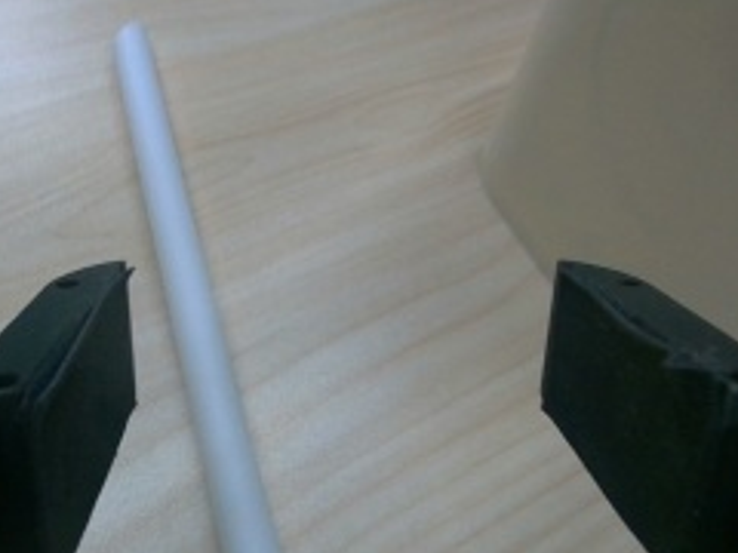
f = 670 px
The nearer to the camera, of the spot at pixel (x=192, y=96) and the spot at pixel (x=582, y=38), is the spot at pixel (x=582, y=38).
The nearer to the camera, of the spot at pixel (x=253, y=84) and the spot at pixel (x=186, y=247), is the spot at pixel (x=186, y=247).
The nearer to the camera, of the spot at pixel (x=711, y=480) and the spot at pixel (x=530, y=173), is the spot at pixel (x=711, y=480).
The distance between the lens and the spot at pixel (x=106, y=179) is 7.6 inches.
